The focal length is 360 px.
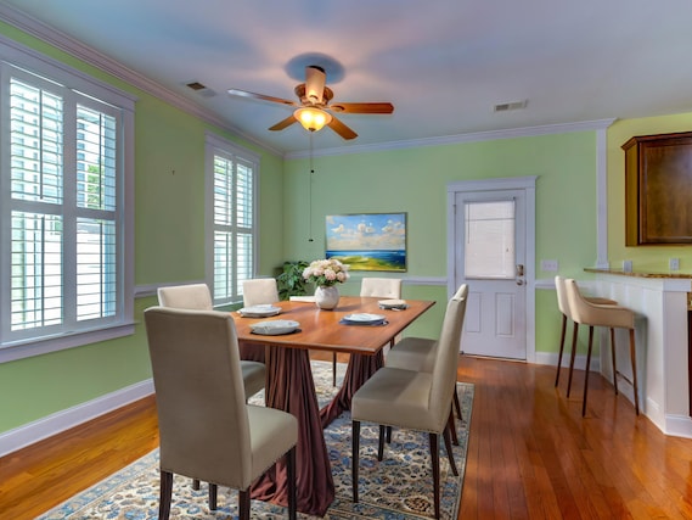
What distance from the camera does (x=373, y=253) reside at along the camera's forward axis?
482 cm

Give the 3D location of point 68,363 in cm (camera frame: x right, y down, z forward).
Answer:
(-196, 73, 265)

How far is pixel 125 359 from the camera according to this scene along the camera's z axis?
3.08 metres

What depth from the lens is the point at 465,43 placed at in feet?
8.06

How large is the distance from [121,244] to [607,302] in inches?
168

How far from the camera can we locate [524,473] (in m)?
2.01

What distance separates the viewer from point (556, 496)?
5.94 feet

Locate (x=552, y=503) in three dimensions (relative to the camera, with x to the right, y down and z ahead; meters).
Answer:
(1.03, 1.21, 1.76)

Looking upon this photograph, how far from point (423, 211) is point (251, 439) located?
3.70 m

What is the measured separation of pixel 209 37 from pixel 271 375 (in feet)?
7.36

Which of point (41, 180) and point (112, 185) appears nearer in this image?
point (41, 180)

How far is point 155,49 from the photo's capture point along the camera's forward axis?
2.67 meters

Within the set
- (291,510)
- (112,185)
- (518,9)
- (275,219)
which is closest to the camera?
(291,510)

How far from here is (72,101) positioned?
104 inches

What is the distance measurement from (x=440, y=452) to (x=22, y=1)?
369 centimetres

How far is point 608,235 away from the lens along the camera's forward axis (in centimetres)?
383

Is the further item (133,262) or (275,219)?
(275,219)

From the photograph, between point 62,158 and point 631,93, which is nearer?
point 62,158

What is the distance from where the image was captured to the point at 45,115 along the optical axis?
249cm

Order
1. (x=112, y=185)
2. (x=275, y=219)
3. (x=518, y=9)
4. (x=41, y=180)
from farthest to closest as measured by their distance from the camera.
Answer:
(x=275, y=219)
(x=112, y=185)
(x=41, y=180)
(x=518, y=9)

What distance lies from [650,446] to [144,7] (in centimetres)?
418

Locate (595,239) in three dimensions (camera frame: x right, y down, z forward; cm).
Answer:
(275, -23, 388)

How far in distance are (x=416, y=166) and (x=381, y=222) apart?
2.77 feet
